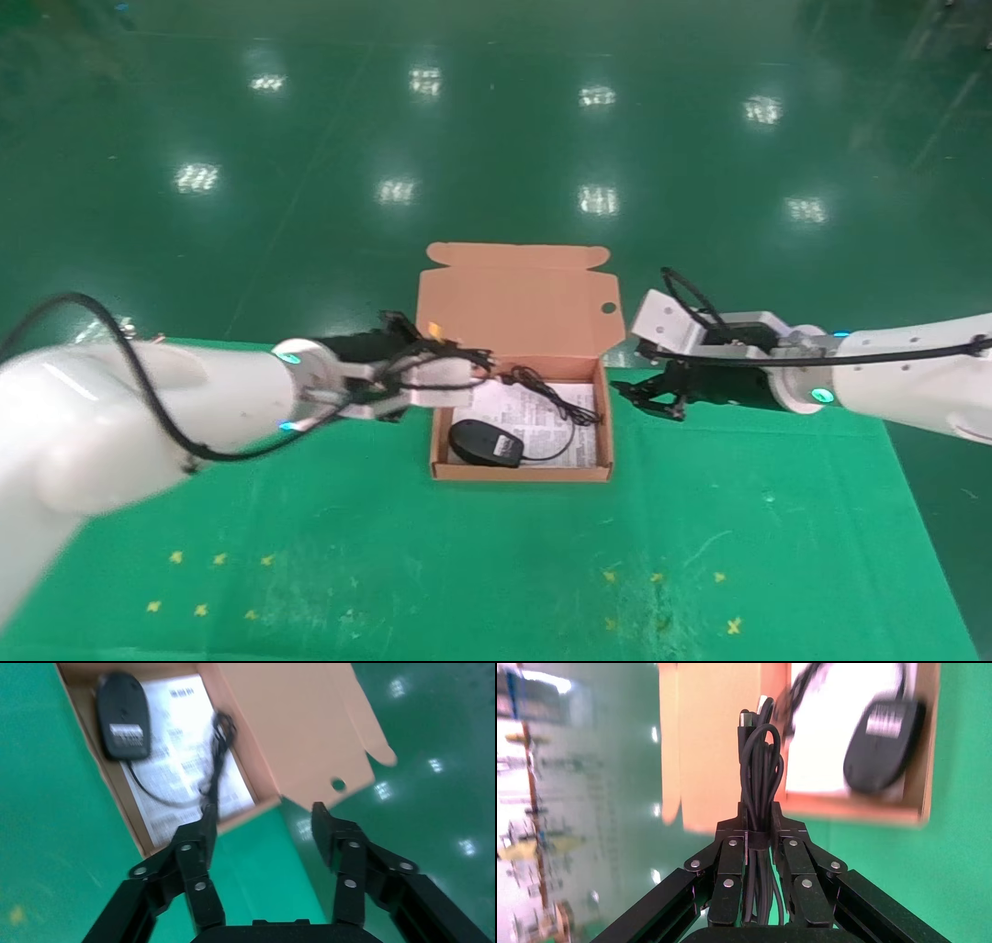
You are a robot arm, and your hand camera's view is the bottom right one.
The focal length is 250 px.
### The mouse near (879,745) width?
About 5.9 cm across.

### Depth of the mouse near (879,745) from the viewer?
Depth: 24.5 cm.

